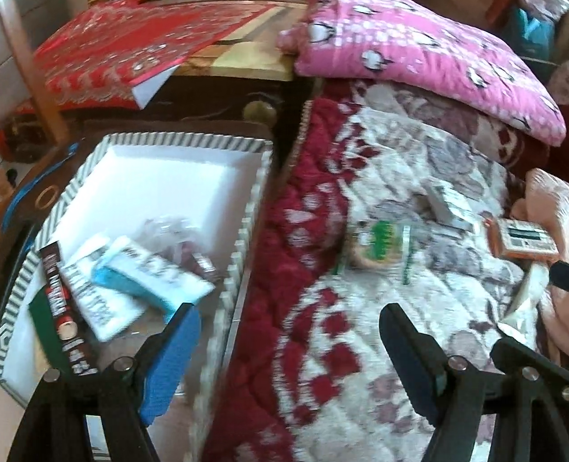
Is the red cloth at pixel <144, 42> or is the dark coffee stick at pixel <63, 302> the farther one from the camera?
red cloth
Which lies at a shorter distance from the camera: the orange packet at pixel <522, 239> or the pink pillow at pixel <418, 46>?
orange packet
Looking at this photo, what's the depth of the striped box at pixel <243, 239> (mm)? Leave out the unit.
223
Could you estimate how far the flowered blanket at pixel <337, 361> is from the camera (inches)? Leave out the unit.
8.3
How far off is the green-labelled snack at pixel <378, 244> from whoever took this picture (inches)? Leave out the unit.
9.4
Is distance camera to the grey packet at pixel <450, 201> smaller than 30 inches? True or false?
true
